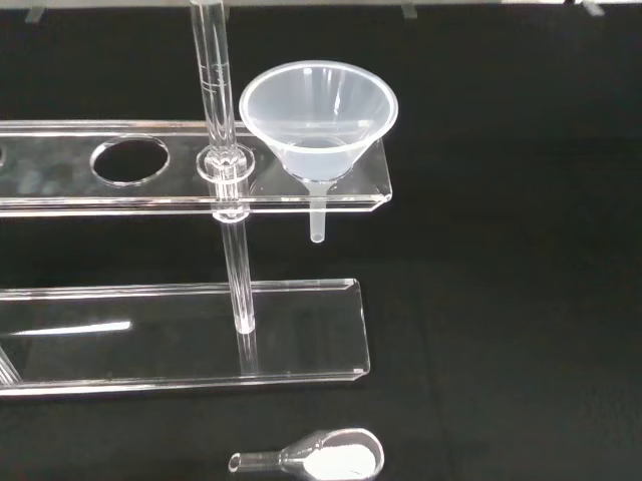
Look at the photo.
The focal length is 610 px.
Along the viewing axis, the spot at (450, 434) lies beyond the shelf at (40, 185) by 10.0 centimetres.
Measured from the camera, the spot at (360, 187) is 36.5 centimetres away.
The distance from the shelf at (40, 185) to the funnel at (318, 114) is 16.8 centimetres.
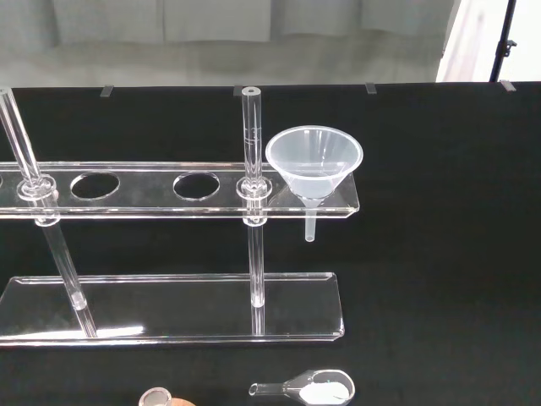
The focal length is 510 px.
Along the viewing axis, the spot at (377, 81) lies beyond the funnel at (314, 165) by 73.8 centimetres.
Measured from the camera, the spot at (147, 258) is 68.0 centimetres away.
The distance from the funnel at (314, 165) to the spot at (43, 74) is 94.0 centimetres.
